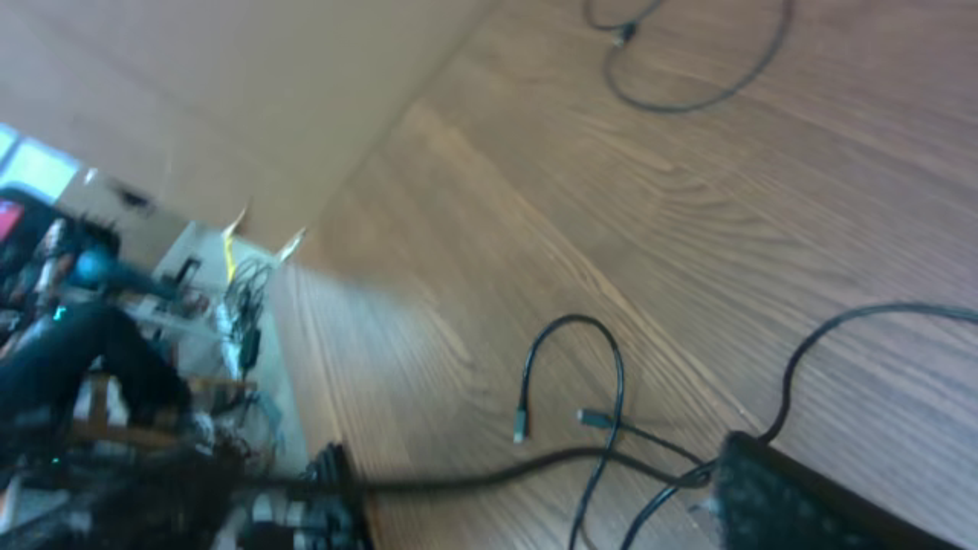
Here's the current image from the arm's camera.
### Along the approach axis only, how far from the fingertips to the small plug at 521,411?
Roughly 11.9 inches.

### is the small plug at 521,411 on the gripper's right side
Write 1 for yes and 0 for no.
1

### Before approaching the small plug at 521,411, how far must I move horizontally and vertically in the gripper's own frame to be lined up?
Right 1.3 inches, down 9.6 inches.

